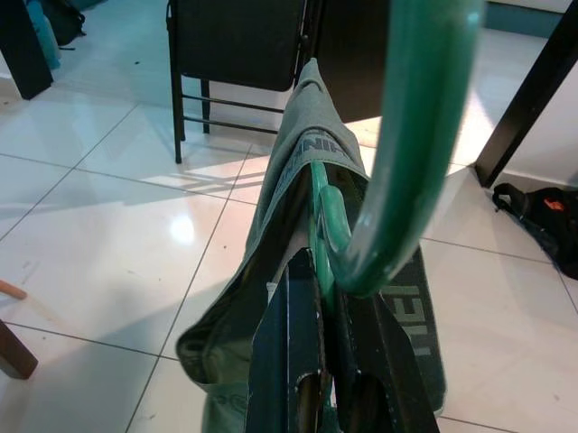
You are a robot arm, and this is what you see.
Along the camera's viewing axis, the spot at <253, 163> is fifty-one inches out.
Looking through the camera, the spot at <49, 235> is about thirty-nine inches away.
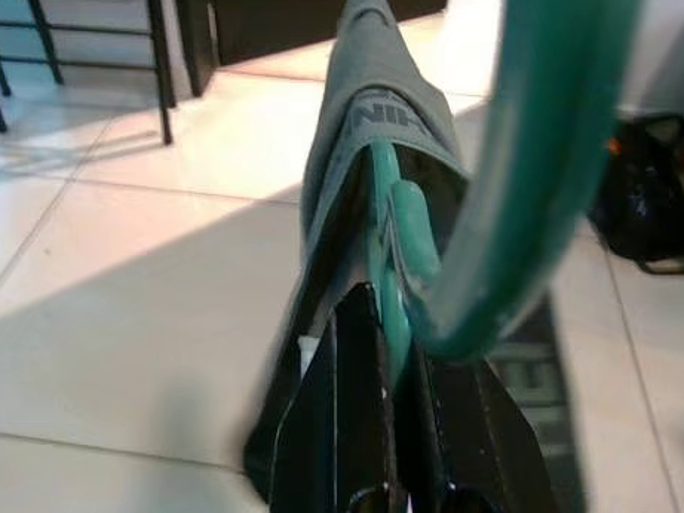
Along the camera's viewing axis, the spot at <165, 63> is forty-seven inches out.
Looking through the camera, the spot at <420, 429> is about three inches away.
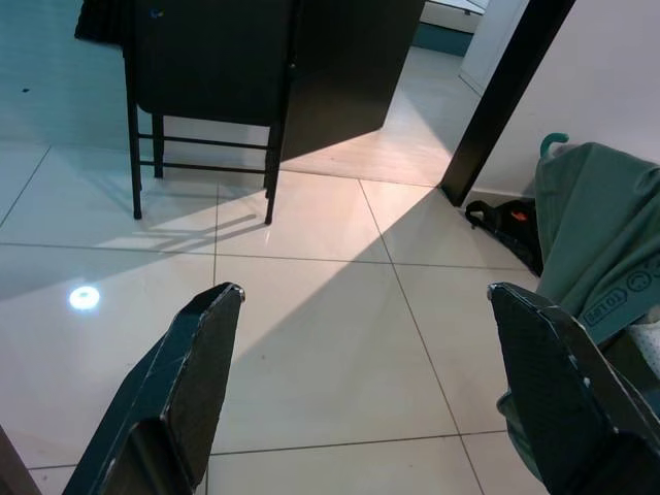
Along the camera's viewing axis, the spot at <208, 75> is thirty-nine inches out.
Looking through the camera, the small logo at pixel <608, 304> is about twelve inches away.
